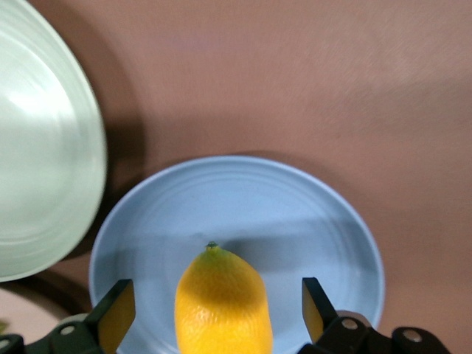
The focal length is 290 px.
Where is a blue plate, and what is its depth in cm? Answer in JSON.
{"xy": [268, 212], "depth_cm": 19.4}
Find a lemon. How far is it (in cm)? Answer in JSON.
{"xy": [222, 306], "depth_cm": 15.8}
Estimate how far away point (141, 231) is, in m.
0.200
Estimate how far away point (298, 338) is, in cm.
22.0
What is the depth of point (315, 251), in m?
0.200
